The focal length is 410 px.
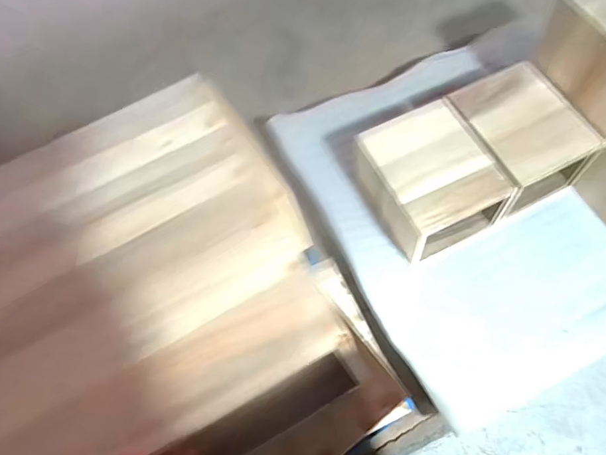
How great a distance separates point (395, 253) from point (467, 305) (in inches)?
10.88

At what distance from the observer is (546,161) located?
1.116 metres

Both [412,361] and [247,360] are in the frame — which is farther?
[412,361]

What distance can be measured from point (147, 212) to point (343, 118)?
1154 millimetres

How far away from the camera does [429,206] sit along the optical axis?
1.123 meters

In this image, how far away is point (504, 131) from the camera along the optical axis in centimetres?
118.7

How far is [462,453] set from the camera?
106.4 cm

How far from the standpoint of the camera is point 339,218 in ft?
4.417

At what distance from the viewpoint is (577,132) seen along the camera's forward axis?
3.632ft

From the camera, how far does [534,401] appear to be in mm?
1081

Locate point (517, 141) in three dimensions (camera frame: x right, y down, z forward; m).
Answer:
(0.638, -0.253, 1.168)

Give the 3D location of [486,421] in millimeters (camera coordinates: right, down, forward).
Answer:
(534, 566, 1081)

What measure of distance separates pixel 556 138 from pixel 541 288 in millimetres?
442

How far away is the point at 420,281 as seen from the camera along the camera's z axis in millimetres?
1232

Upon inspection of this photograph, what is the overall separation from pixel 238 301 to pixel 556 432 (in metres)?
1.154

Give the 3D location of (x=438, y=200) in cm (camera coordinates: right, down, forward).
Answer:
(38.6, -7.2, 112.8)

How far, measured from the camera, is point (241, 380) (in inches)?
13.17

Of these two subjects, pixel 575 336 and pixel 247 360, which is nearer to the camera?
pixel 247 360

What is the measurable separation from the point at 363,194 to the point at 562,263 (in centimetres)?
65.7

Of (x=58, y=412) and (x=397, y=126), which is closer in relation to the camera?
(x=58, y=412)

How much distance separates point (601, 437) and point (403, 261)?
767 mm
